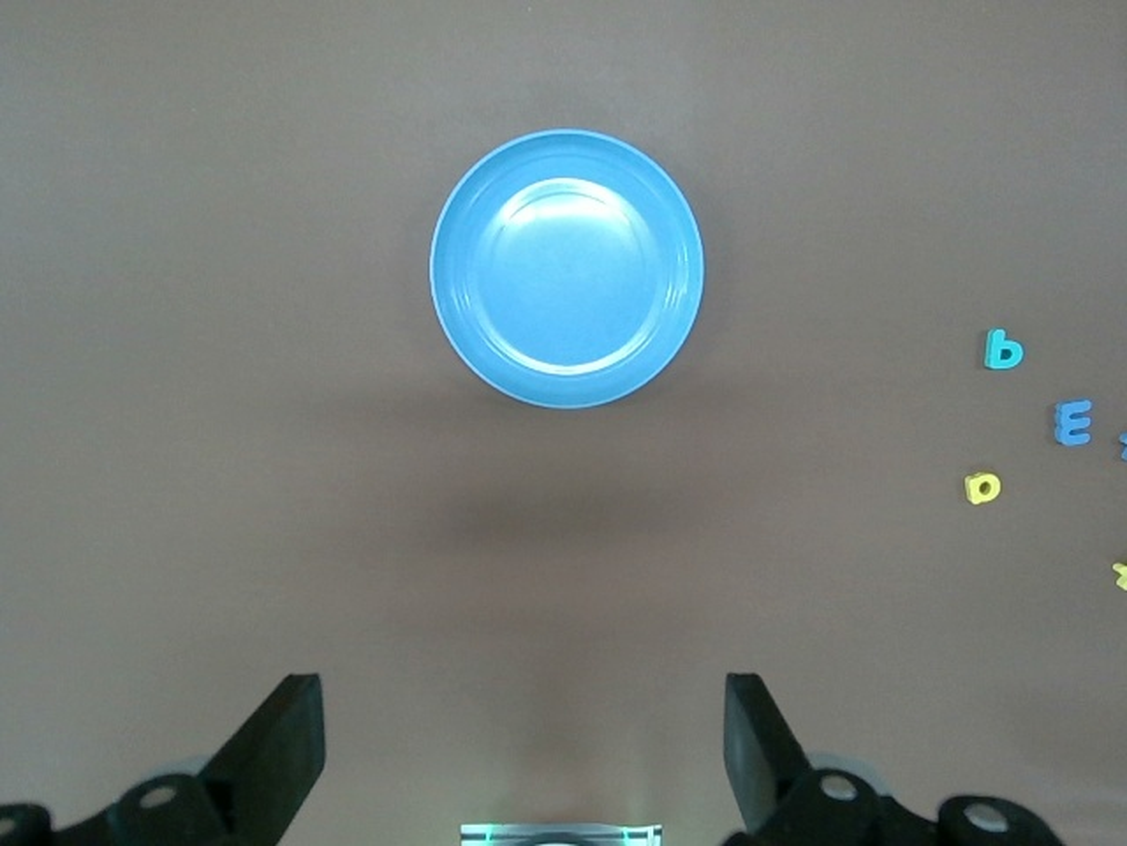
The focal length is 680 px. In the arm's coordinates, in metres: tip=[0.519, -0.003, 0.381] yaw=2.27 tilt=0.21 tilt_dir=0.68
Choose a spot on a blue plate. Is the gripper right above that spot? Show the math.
Blue plate: pixel (567, 270)
Going straight down, the gripper lands at: (557, 368)
Offset right in the picture ≈ 0.010 m
Offset up in the picture ≈ 0.073 m
Picture right, in the arm's axes = (cos(yaw), sin(yaw)) = (cos(2.27), sin(2.27)) = (-0.644, 0.765)
Picture up, in the arm's axes = (-sin(yaw), cos(yaw)) = (-0.765, -0.644)
Move = offset right · picture right + offset up · picture up = 0.010 · (-0.644, 0.765) + 0.073 · (-0.765, -0.644) = (-0.062, -0.039) m
Goal = tip + move = (0.519, -0.003) + (-0.062, -0.039) = (0.457, -0.042) m
Length of the move = √((-0.062)² + (-0.039)²) = 0.073 m
Lined up (within 0.02 m)? 0.073 ≥ 0.02, so no
